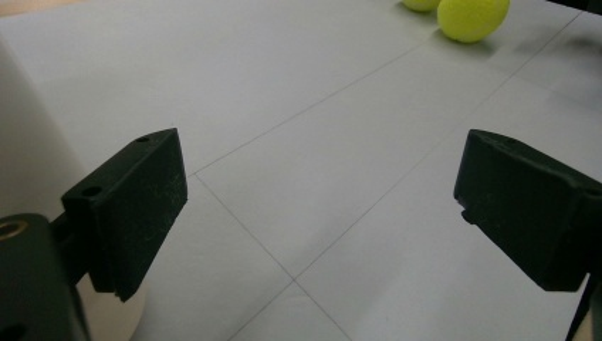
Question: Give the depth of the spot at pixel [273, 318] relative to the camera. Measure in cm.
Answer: 14.2

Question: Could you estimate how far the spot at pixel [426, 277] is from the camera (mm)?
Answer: 161

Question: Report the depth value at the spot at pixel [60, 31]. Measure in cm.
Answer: 29.1

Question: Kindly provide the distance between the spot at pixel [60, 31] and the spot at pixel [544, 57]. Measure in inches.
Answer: 19.7

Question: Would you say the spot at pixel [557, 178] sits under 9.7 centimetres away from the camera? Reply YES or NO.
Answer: YES.

